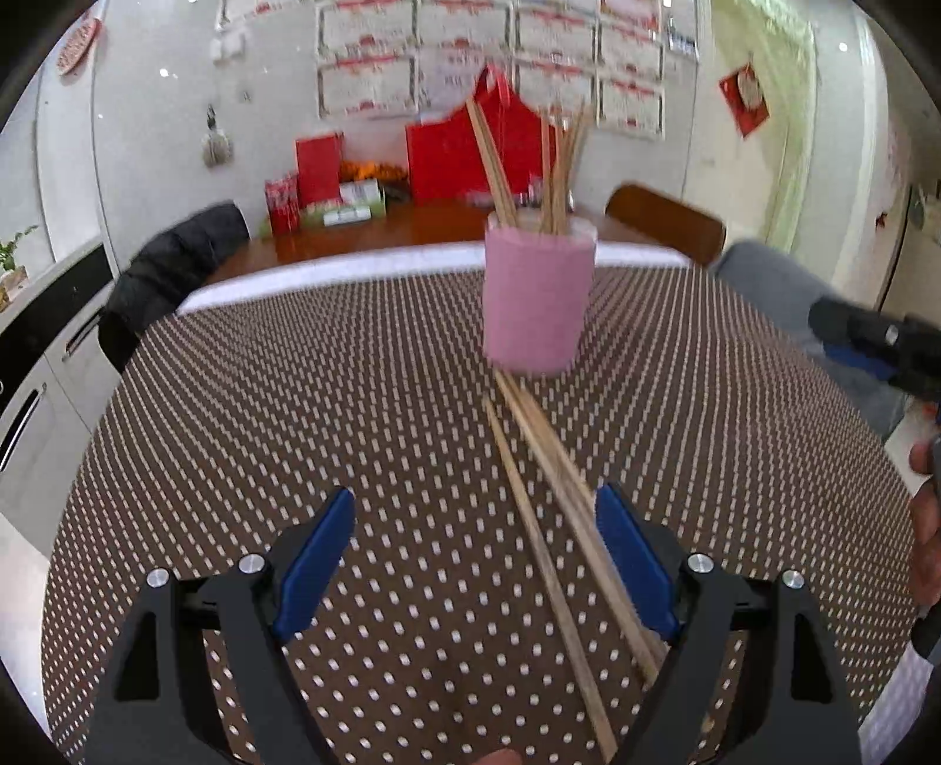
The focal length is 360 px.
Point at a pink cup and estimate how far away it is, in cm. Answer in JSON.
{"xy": [537, 277], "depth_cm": 23.6}
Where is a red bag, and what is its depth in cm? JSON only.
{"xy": [446, 166], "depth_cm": 72.8}
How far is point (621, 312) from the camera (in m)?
0.363
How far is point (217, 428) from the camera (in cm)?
22.6
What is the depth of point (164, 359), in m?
0.291
